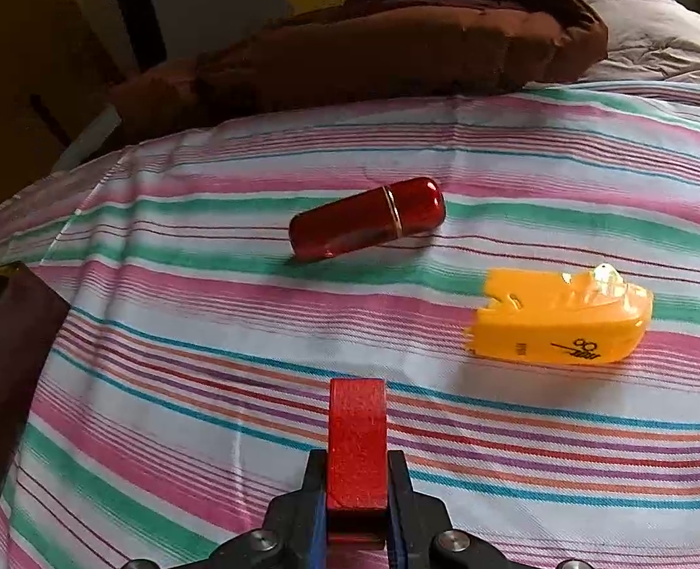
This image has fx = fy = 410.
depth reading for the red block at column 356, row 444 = 0.101 m
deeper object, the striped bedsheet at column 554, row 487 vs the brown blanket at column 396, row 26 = the brown blanket
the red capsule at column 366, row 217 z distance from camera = 0.182 m
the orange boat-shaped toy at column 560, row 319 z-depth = 0.124 m
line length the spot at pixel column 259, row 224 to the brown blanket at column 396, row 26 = 0.171 m
